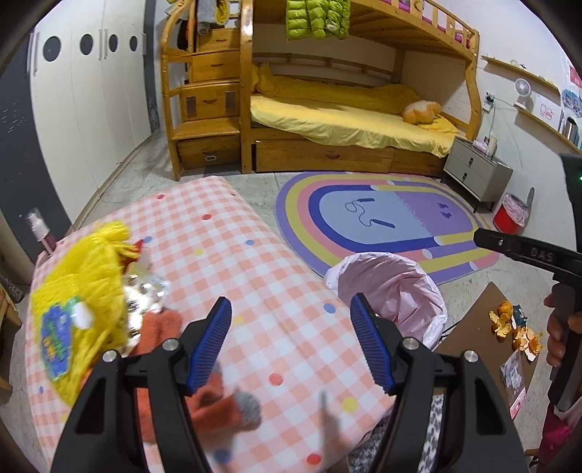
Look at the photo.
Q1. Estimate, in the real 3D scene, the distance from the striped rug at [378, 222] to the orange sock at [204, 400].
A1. 1.058 metres

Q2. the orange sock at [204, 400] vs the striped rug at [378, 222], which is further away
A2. the striped rug

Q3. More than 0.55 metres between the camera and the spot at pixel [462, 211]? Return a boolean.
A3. true

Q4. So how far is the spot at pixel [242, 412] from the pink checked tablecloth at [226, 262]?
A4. 0.175 metres

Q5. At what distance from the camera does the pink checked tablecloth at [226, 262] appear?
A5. 0.262 metres

